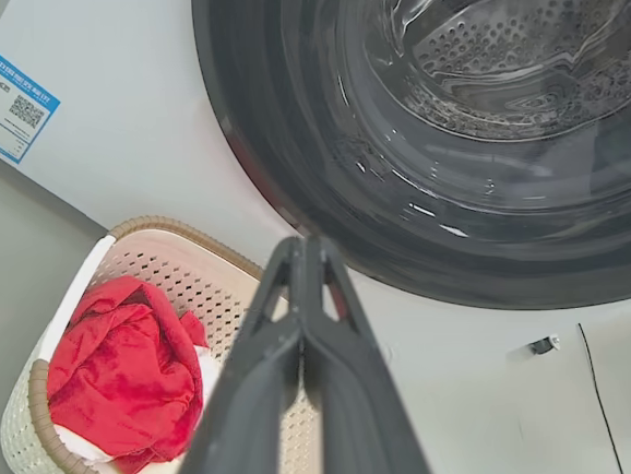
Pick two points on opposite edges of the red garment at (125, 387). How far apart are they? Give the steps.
Real size ≈ 13.1 cm
Endpoints: (97, 446), (168, 303)
Apparent size = sqrt((168 - 97)^2 + (446 - 303)^2) = 160 px
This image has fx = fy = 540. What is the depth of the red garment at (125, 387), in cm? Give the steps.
Depth = focal length * real size / apparent size = 540 * 13.1 / 160 = 44.2 cm
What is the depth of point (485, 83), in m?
0.432
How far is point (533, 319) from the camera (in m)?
0.571
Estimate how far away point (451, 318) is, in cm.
58.5
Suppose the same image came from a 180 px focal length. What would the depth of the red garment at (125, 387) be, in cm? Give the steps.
Depth = focal length * real size / apparent size = 180 * 13.1 / 160 = 14.7 cm
